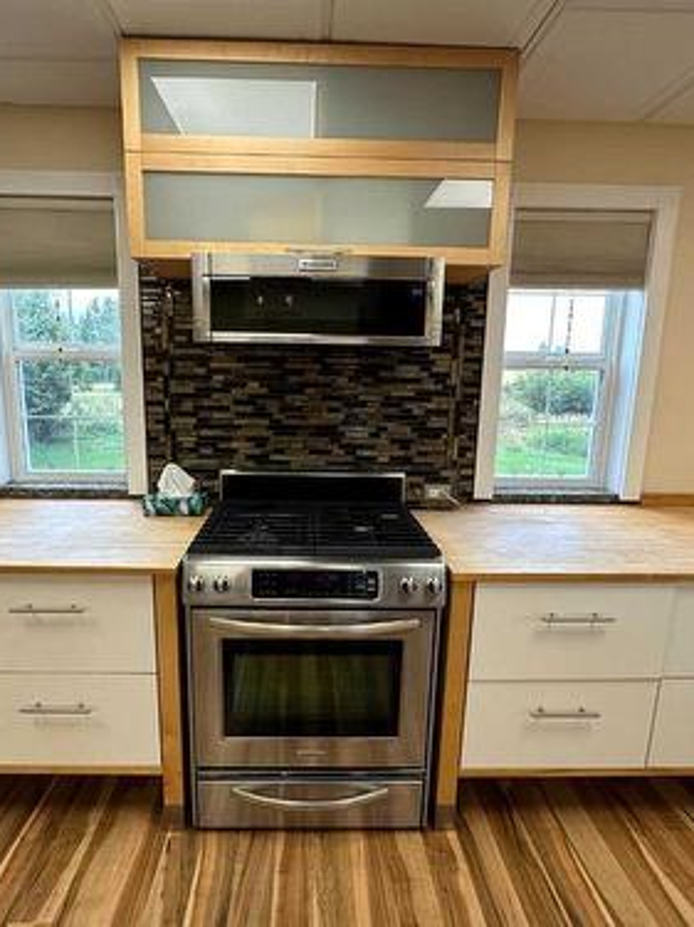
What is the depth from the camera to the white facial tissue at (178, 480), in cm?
198.6
